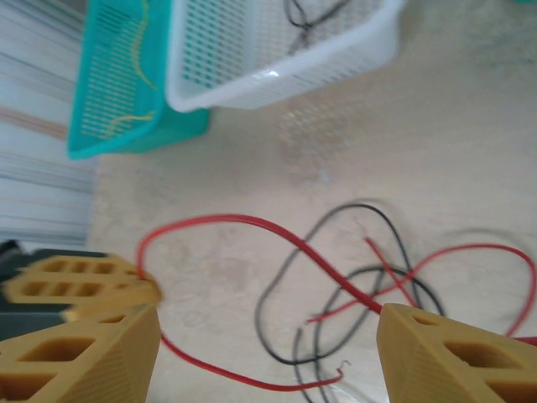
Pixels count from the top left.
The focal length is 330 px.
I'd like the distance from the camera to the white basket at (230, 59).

about 42.7 cm

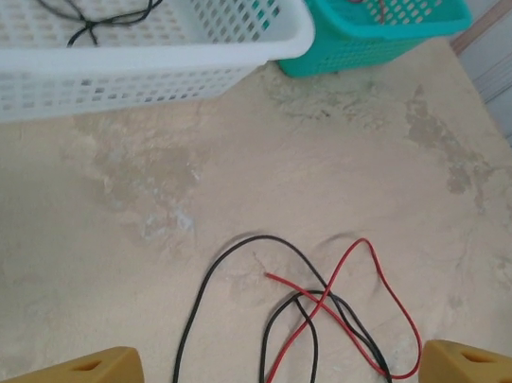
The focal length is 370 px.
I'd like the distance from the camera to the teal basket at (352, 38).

about 31.4 cm

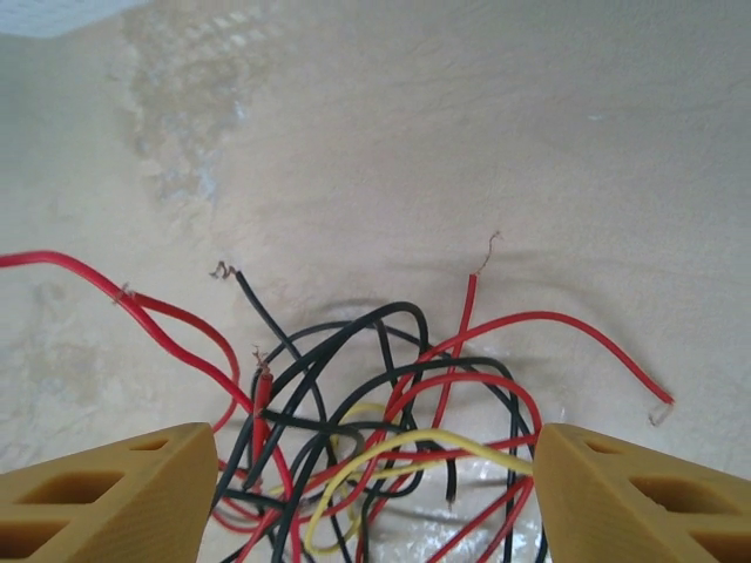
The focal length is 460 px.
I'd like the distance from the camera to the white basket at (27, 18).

about 24.1 cm

